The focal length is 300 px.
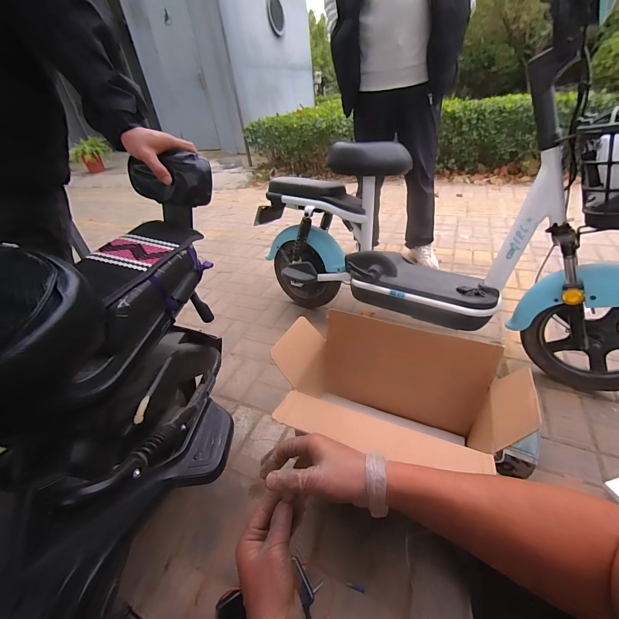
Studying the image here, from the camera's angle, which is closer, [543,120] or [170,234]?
[170,234]

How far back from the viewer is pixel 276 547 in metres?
0.329

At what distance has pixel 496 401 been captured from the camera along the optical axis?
1.945 ft

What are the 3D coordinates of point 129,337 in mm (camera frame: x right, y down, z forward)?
(-294, 45, 493)

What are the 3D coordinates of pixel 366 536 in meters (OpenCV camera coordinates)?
(0.126, 0.504, 0.671)

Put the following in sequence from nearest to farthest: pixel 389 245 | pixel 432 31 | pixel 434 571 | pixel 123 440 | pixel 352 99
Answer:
pixel 123 440, pixel 434 571, pixel 432 31, pixel 352 99, pixel 389 245

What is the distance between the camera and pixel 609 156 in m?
0.630

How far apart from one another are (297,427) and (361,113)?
1.319m

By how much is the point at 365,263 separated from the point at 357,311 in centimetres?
33.3

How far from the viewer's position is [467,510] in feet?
0.947

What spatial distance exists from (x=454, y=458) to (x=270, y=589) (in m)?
0.349

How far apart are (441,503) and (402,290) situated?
0.788 metres

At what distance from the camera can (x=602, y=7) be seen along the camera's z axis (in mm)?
610

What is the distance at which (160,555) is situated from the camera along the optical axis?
2.239ft

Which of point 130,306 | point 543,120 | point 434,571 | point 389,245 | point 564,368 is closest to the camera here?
point 130,306

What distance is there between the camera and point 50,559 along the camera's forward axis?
0.420 metres

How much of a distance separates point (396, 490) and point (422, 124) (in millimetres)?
1370

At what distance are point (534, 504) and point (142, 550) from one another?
812 mm

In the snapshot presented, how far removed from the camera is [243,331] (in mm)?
1339

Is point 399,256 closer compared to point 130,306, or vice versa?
point 130,306

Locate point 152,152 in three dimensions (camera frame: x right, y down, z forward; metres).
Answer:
(-0.312, -0.311, 0.597)

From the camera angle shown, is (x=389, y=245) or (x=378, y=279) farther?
(x=389, y=245)

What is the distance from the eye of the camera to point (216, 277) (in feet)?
5.726
